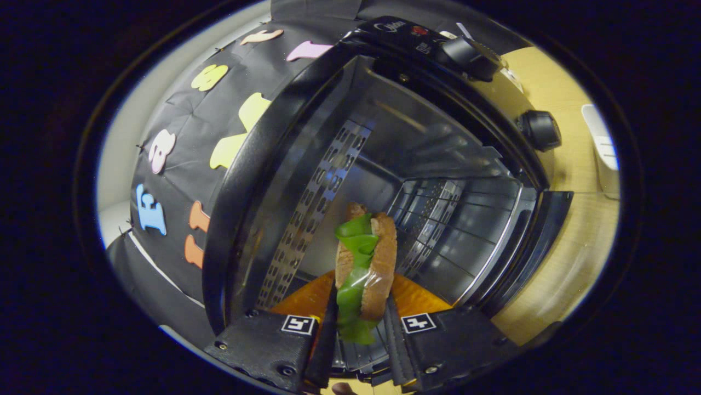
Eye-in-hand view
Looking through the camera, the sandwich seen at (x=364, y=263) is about 9.5 centimeters away.
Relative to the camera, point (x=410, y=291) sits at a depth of 8.8 centimeters.
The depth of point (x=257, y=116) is 50.4 centimeters.
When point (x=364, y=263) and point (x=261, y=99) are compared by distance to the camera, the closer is point (x=364, y=263).
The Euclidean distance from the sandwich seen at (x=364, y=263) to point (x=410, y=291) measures 3.6 centimeters.
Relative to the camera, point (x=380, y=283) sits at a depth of 8.8 centimeters.
